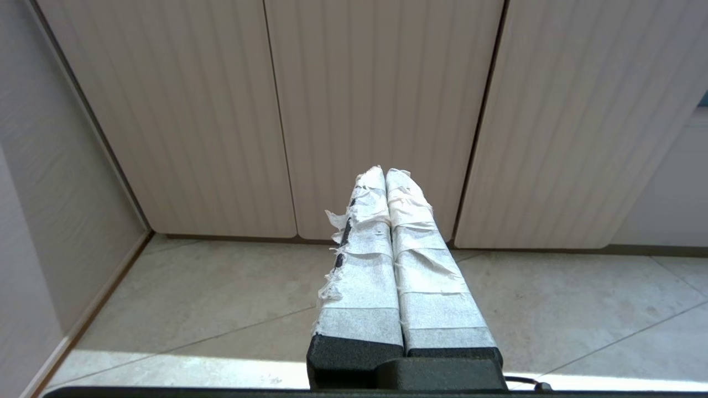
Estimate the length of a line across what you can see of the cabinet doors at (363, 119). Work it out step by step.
Physical size ≈ 41.7 cm
Opposite edges: (282, 119), (477, 119)
Size in pixels = 477 - 282 = 195 px
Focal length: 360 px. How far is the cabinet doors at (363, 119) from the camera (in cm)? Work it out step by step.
Distance from the camera = focal length · physical size / size in pixels = 360 · 41.7 / 195 = 77.0 cm
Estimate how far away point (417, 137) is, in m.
0.795
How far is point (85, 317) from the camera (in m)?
0.857
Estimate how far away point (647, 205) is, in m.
0.896
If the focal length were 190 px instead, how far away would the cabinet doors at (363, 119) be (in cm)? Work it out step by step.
Distance from the camera = focal length · physical size / size in pixels = 190 · 41.7 / 195 = 40.6 cm
